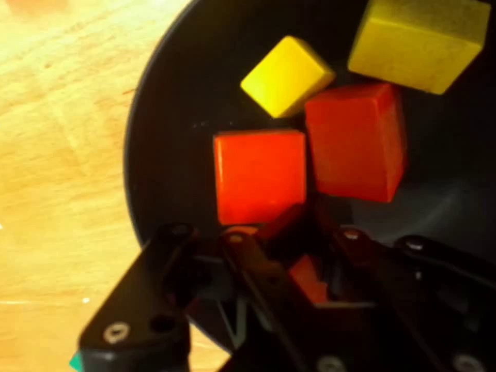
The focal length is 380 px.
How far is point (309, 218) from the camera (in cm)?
14.6
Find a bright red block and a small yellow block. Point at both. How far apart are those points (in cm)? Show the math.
Bright red block: pixel (262, 179), depth ~ 14.7 cm
Small yellow block: pixel (284, 77), depth ~ 13.9 cm
Gap across the image ~ 3.8 cm
Depth gap = 14.7 - 13.9 = 0.8 cm
Straight-line distance = sqrt(gap across the image**2 + depth gap**2) = sqrt(3.8**2 + 0.8**2) = 3.9 cm
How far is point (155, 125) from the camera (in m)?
0.133
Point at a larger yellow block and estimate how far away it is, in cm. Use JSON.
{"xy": [417, 48], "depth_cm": 12.4}
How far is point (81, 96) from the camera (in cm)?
20.1
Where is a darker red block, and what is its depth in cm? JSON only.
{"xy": [352, 144], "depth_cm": 14.2}
